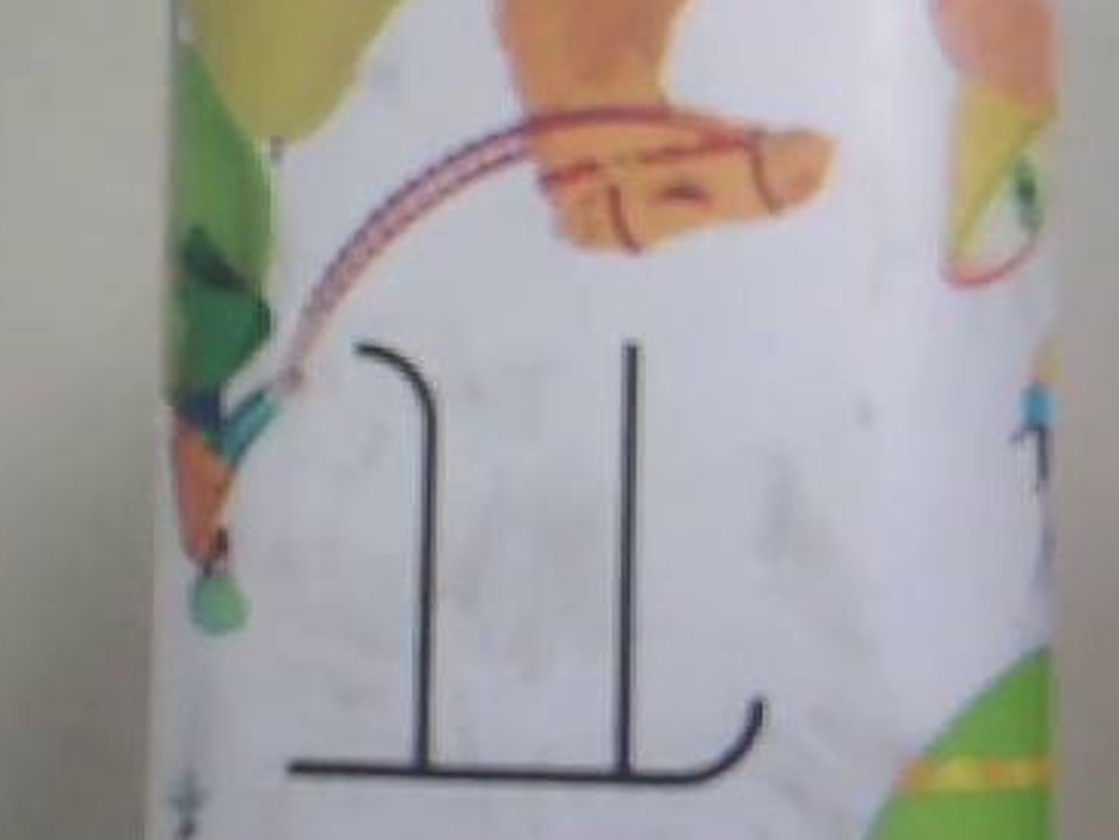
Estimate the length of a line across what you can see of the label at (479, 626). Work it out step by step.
Actual size ≈ 5.3 cm
Endpoints: (156, 624), (1047, 630)
Size in the image = √((1047 - 156)² + (630 - 624)²) = 891 px
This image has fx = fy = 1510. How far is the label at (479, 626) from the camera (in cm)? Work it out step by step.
Distance = focal length · actual size / size in the image = 1510 · 5.3 / 891 = 9.0 cm
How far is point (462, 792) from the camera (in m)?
0.084
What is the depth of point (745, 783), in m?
0.083
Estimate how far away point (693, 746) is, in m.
0.083
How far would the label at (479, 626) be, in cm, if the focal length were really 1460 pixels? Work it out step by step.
Distance = focal length · actual size / size in the image = 1460 · 5.3 / 891 = 8.7 cm
